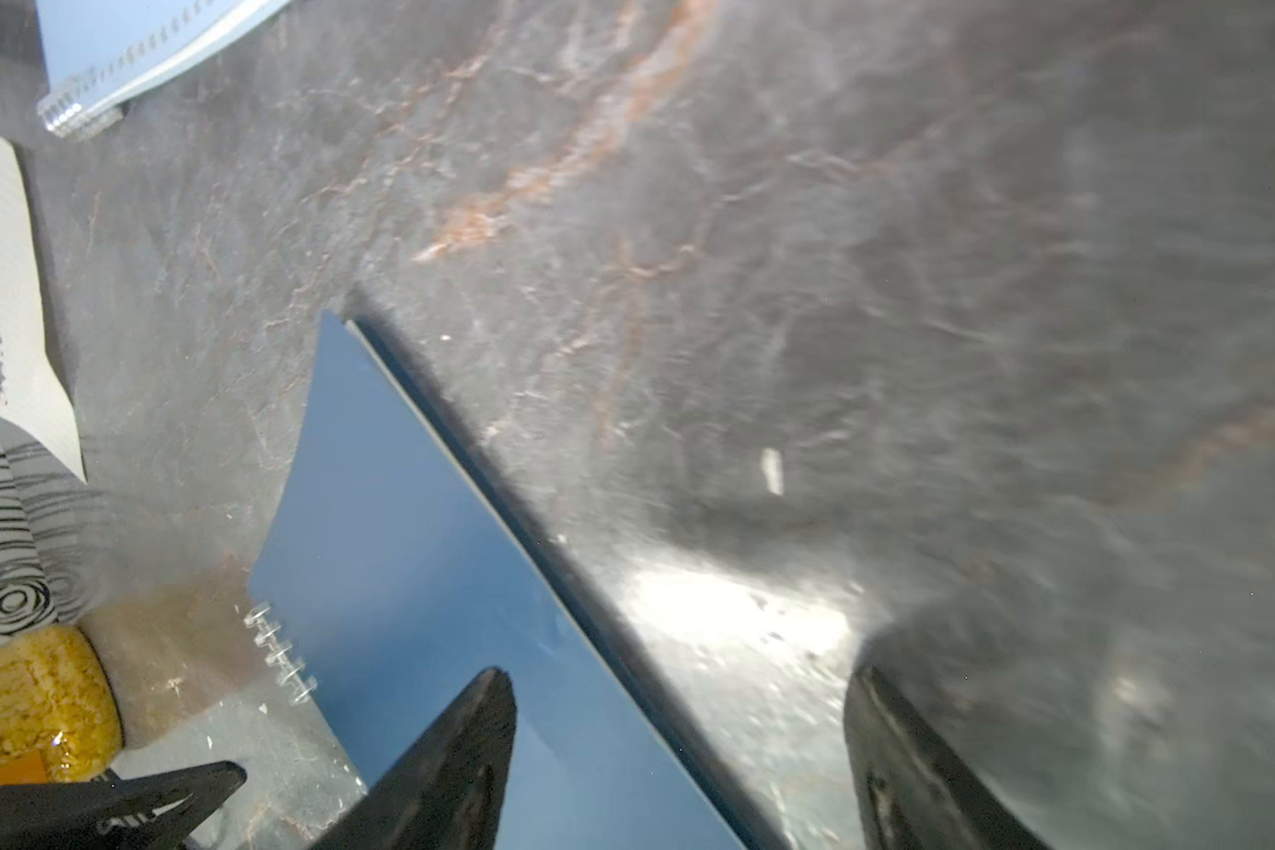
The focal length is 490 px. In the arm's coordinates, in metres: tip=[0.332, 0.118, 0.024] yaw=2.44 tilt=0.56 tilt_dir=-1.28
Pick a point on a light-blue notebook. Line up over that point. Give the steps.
Light-blue notebook: pixel (402, 586)
Going straight down, the gripper lands at: (717, 641)
Offset right in the image ~ -0.118 m
Offset up in the image ~ -0.017 m, ignoring height (the point only appears above the landing spot because of the viewpoint)
Image right, in the arm's axes = (cos(yaw), sin(yaw)) = (cos(2.44), sin(2.44)) = (-0.764, 0.645)
Image up, in the arm's axes = (-sin(yaw), cos(yaw)) = (-0.645, -0.764)
Move = offset right * image right + offset up * image up = -0.118 * (-0.764, 0.645) + (-0.017) * (-0.645, -0.764) = (0.101, -0.063) m
Goal = tip + move = (0.332, 0.118) + (0.101, -0.063) = (0.433, 0.055) m
Distance to move = sqrt(0.101**2 + (-0.063)**2) = 0.119 m
Lined up before moving (within 0.02 m)? 0.119 >= 0.02, so no
